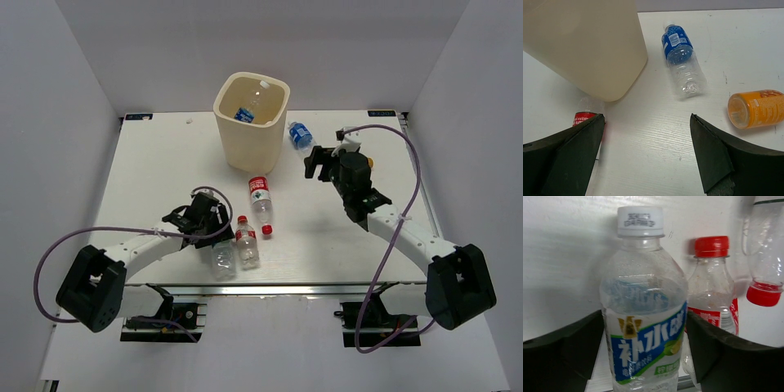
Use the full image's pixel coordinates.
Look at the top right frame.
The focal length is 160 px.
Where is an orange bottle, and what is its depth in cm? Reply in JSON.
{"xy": [757, 108], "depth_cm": 24.9}
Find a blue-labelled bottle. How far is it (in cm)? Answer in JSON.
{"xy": [683, 61], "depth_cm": 37.0}
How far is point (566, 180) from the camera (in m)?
0.086
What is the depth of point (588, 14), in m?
0.205
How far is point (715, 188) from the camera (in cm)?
8.9
